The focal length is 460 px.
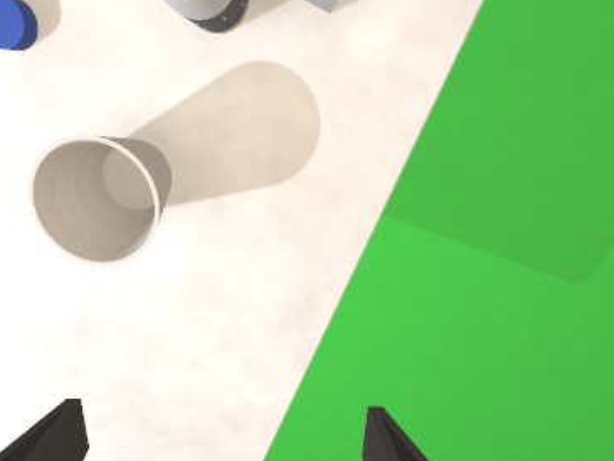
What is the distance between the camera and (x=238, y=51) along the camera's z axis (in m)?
0.349

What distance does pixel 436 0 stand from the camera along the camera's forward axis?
349 millimetres

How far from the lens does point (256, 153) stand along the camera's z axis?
371 mm

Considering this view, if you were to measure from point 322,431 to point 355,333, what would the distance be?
1.357ft

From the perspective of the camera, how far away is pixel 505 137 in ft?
4.356

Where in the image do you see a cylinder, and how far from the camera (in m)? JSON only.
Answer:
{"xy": [5, 21], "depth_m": 0.313}

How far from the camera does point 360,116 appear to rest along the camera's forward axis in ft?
1.206

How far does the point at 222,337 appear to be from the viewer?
41.7 cm

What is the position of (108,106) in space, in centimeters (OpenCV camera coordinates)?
(-15.5, -9.5, 35.3)

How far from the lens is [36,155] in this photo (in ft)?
1.179

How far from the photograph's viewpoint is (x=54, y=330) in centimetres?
40.6

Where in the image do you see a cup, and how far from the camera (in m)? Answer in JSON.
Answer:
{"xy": [100, 197], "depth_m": 0.354}

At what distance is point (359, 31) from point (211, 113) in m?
0.121

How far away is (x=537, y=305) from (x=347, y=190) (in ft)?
4.300

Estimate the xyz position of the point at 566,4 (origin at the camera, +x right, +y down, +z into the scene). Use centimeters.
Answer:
(59.9, -52.4, 124.5)
